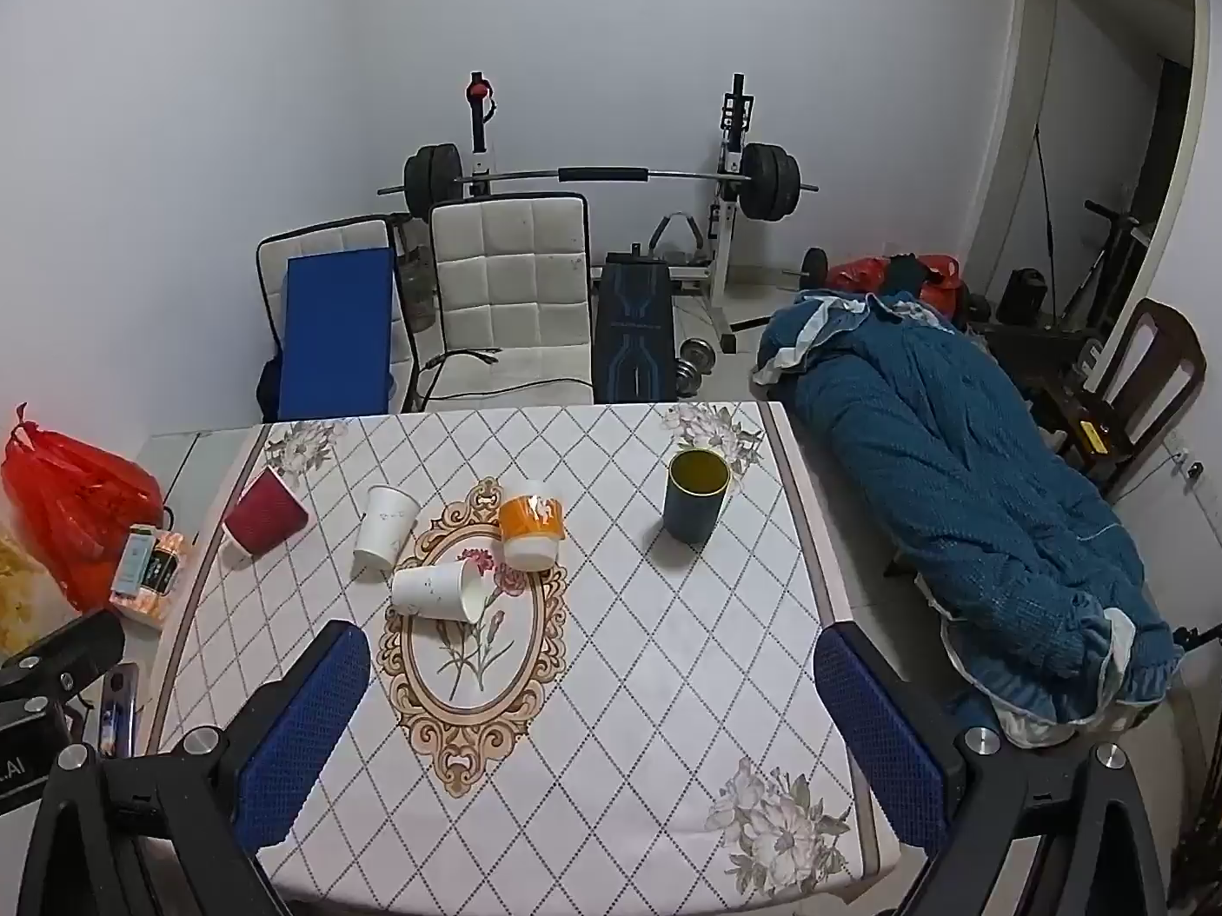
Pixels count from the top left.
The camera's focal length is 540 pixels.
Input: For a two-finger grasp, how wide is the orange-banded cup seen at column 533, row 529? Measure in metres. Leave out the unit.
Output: 0.072
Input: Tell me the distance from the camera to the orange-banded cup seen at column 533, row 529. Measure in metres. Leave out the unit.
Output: 0.605
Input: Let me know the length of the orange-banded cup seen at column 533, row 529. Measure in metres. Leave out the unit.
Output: 0.110
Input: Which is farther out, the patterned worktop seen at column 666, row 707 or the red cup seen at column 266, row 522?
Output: red cup
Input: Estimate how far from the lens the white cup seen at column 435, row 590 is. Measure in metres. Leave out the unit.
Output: 0.555
